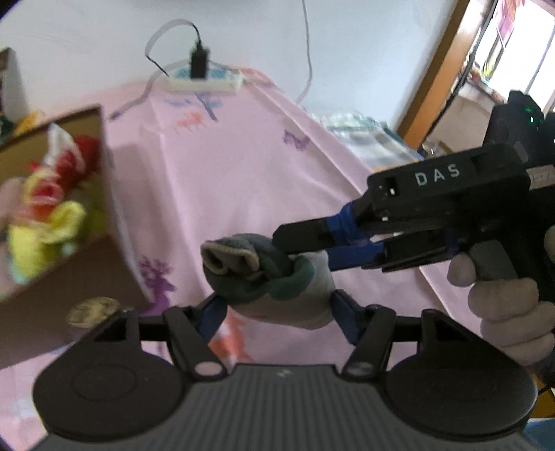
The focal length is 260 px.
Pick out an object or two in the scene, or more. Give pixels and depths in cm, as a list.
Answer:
- cardboard box (90,257): 11.5 cm
- pink tablecloth (250,167): 34.7 cm

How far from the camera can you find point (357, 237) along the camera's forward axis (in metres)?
0.123

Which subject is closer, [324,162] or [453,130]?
[324,162]

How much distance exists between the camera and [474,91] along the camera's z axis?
1470mm

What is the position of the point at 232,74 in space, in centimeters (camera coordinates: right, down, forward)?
(-12.1, -35.1, 49.5)

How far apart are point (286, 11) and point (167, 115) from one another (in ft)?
1.476

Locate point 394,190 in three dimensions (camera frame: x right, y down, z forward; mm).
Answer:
(45, -17, 100)

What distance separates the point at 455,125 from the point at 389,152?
190.8 cm

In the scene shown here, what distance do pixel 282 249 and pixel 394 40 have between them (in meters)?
1.075

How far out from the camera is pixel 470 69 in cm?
102.9

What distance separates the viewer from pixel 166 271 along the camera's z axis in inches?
8.91

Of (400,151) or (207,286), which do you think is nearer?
(207,286)

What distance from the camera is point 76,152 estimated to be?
0.155 metres

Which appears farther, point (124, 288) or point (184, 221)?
point (184, 221)

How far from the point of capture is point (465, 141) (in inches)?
74.04

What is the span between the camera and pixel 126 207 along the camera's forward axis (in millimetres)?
260

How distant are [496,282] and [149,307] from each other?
255mm

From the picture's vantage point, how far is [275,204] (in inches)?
12.30
